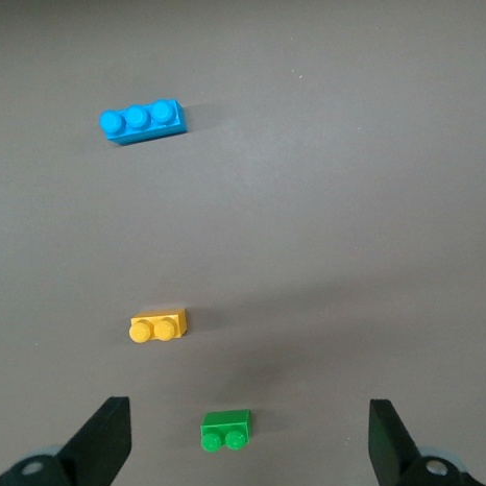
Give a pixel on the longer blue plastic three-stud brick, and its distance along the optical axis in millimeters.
(x=143, y=121), 483 mm
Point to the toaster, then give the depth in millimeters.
no toaster in this image
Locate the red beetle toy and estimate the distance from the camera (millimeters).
not in this picture
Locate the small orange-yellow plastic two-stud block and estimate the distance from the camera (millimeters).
(x=159, y=327), 508 mm
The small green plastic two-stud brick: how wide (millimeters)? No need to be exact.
65
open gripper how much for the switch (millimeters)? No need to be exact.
not found
